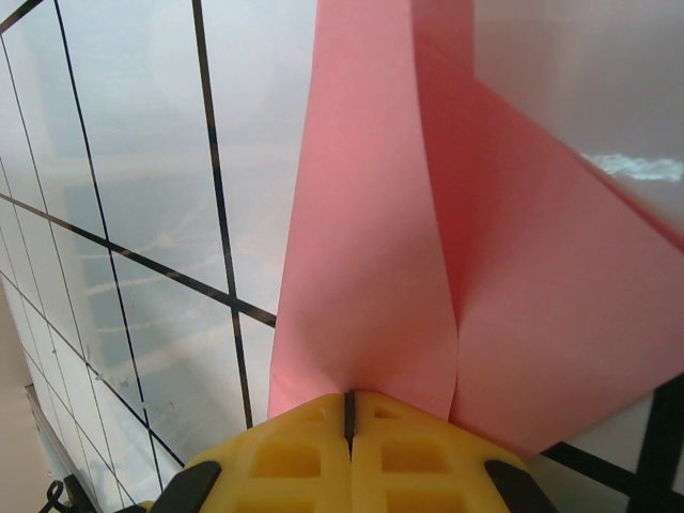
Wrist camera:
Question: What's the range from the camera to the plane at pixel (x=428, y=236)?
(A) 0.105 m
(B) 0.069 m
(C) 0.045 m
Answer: B

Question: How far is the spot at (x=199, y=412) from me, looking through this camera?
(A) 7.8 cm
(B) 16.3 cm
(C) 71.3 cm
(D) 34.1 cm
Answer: B

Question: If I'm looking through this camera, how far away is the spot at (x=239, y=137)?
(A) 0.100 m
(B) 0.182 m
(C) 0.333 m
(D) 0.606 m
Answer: A

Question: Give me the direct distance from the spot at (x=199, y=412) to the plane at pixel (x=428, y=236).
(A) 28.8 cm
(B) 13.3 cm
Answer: B

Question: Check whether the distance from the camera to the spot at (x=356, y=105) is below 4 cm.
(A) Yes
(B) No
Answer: B

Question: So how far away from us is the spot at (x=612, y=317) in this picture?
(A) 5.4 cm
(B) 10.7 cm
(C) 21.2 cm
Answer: A

